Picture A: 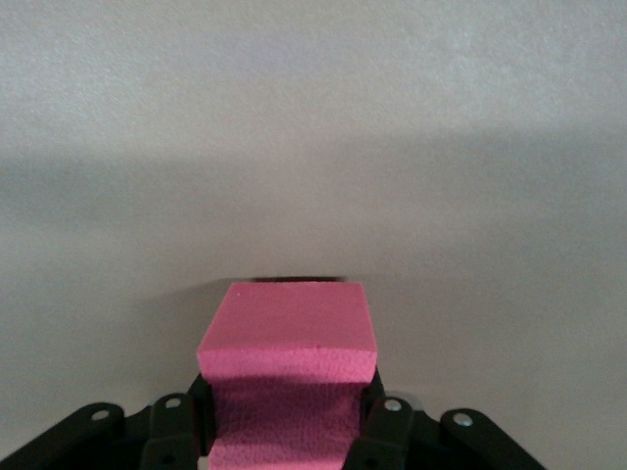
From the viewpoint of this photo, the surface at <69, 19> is 151 mm away.
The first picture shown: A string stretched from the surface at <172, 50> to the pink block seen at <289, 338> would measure 125 mm.
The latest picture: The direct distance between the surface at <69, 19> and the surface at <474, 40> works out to 166 mm.
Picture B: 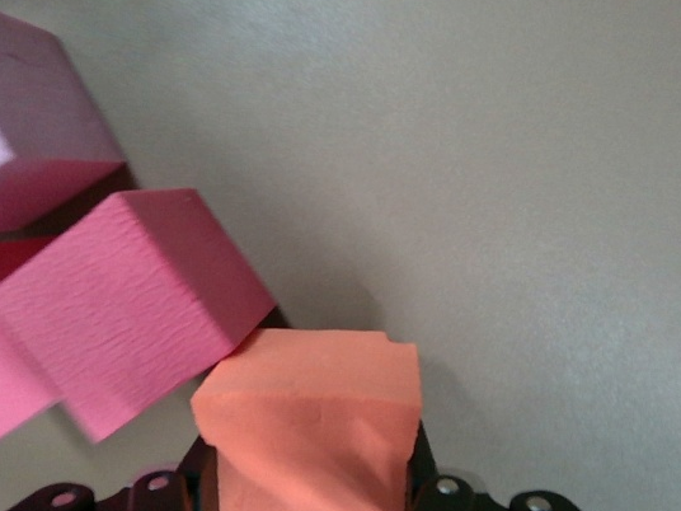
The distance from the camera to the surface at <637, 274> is 191 mm.
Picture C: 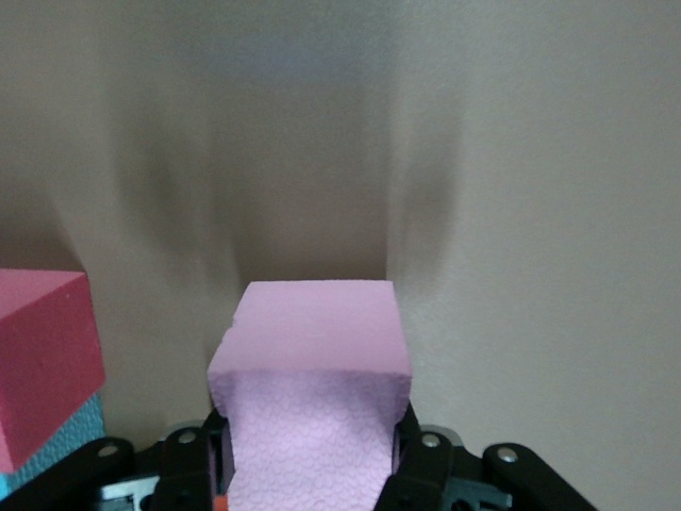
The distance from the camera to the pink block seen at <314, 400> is 120 mm.
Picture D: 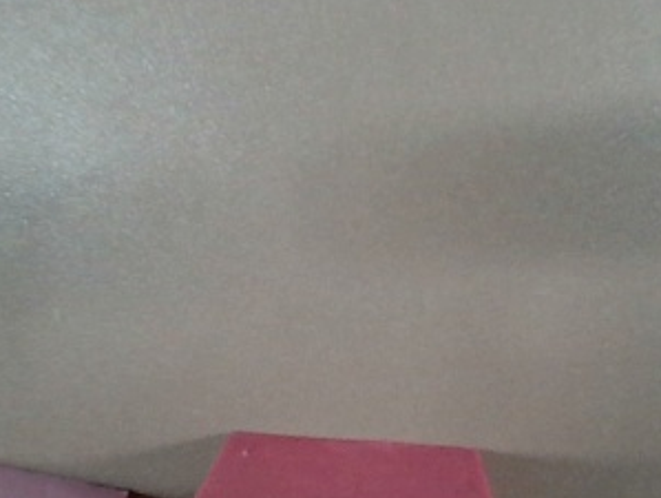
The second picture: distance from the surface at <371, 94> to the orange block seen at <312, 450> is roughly 133 mm
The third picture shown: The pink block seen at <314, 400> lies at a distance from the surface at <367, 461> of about 28 mm.
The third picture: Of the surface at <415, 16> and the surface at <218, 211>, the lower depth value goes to the surface at <415, 16>.
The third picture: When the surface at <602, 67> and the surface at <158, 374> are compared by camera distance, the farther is the surface at <158, 374>.
